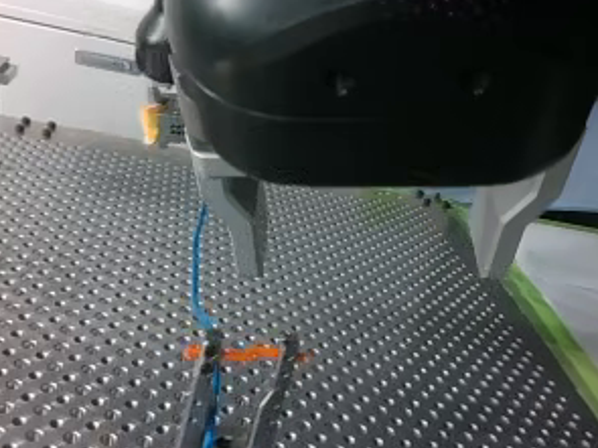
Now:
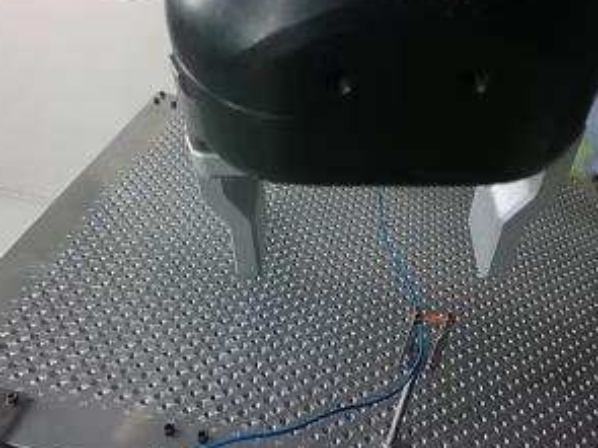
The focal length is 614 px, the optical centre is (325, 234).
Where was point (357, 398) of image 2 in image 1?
out of view
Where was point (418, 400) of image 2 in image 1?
out of view
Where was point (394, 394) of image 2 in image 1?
out of view
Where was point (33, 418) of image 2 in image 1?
out of view
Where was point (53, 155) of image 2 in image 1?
out of view
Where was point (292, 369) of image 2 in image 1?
out of view
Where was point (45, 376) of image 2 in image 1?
out of view
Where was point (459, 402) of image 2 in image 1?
out of view
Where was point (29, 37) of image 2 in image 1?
out of view
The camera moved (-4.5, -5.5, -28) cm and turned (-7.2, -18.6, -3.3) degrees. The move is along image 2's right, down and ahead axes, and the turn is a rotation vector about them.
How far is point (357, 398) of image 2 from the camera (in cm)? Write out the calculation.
Same point in image 1: out of view, so can't triangulate
Depth by eye ≈ 60.8 cm
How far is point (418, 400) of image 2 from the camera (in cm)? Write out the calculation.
Same point in image 1: out of view, so can't triangulate
Depth by eye ≈ 61.7 cm
